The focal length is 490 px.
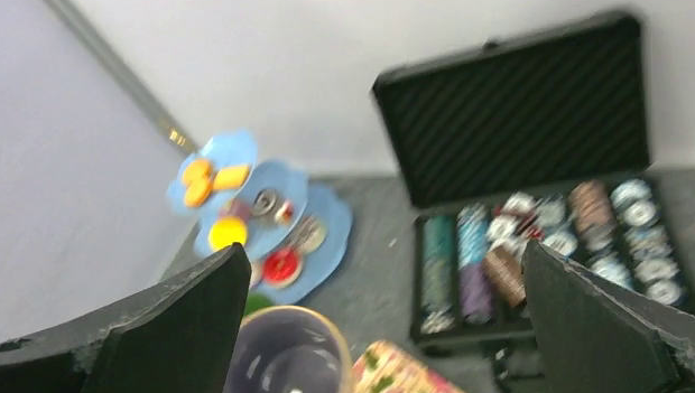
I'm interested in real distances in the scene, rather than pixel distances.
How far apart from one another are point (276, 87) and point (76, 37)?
0.370 metres

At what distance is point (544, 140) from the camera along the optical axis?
62.6 cm

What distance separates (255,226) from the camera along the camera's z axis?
0.758 m

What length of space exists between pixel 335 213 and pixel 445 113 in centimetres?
30.0

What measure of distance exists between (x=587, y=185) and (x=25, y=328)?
90.5cm

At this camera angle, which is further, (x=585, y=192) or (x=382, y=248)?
(x=382, y=248)

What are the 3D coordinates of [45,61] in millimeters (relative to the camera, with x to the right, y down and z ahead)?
(-510, -230, 866)

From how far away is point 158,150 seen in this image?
1047mm

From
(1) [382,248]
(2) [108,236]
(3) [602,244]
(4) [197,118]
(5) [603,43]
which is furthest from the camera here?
(4) [197,118]

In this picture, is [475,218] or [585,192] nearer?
[585,192]

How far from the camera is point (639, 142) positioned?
0.592 metres

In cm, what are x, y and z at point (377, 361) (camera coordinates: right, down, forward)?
(4.1, 22.1, 64.7)

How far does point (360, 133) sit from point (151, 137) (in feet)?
1.478

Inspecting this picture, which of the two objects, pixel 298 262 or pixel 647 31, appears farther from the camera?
pixel 298 262

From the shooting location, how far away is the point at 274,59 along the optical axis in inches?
32.32

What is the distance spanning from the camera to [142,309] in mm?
96

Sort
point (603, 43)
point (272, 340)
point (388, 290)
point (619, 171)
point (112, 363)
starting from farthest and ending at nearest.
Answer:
point (388, 290), point (619, 171), point (603, 43), point (272, 340), point (112, 363)

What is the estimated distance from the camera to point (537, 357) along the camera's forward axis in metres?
0.555

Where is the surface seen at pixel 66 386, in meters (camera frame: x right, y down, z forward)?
(-0.038, 0.026, 0.069)

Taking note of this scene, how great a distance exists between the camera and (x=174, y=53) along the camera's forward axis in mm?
898

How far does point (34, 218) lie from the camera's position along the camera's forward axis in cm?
85.0

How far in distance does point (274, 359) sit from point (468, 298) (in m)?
0.324

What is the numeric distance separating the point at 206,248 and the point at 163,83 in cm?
38.8
